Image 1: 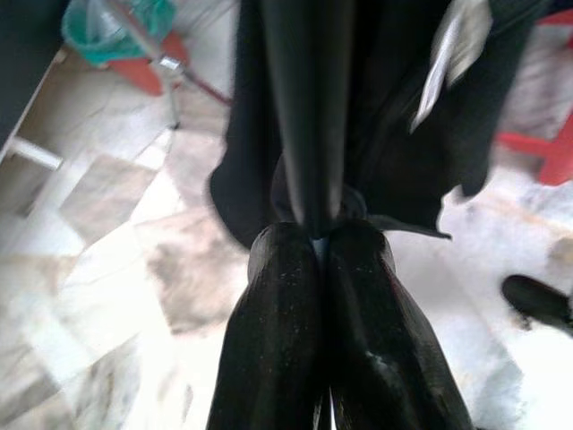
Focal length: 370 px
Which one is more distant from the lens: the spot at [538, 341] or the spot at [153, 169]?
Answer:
the spot at [153, 169]
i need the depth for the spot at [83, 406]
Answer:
0.847 m
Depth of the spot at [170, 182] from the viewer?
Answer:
0.957 m
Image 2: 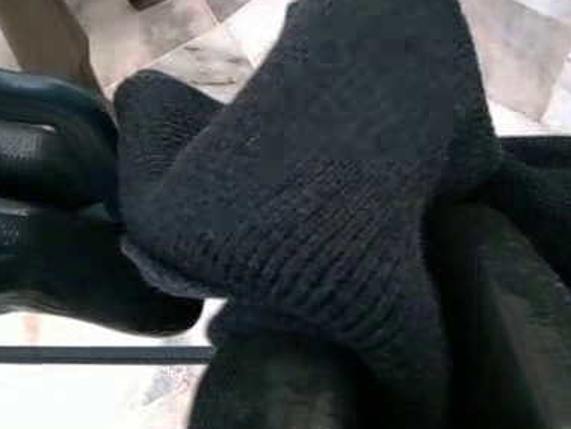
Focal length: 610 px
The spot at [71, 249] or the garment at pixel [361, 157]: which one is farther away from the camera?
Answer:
the spot at [71, 249]
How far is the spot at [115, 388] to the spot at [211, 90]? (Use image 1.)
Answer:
0.716 m
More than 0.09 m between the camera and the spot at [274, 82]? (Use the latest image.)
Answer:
no
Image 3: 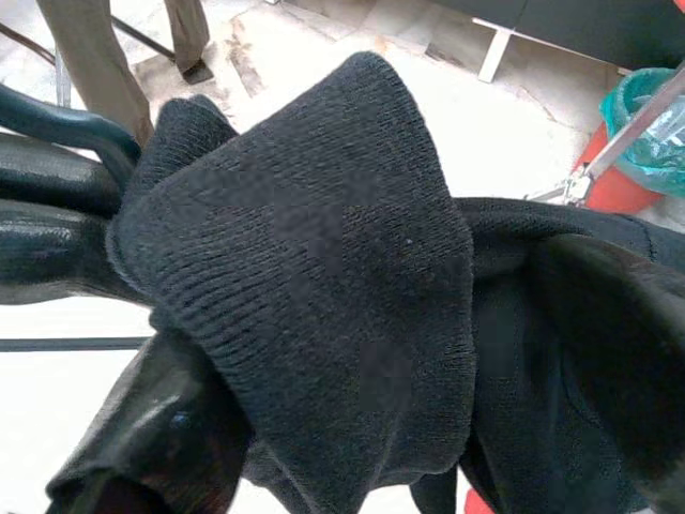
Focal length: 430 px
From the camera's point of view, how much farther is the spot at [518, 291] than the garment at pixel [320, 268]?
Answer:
0.040 m
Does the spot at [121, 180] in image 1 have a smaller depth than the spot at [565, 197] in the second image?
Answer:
no
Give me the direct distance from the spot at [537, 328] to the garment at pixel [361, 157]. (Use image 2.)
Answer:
0.023 m
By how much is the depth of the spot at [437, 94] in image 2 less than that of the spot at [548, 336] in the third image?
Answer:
0.028 m
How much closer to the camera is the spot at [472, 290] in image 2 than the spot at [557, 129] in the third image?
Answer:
0.992 m
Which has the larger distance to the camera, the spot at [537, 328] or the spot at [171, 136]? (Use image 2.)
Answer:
the spot at [171, 136]
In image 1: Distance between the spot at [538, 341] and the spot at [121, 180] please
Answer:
1.033 m
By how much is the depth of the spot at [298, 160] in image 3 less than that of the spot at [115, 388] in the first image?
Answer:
0.777 m
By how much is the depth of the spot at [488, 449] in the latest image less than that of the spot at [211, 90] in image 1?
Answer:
0.647 m
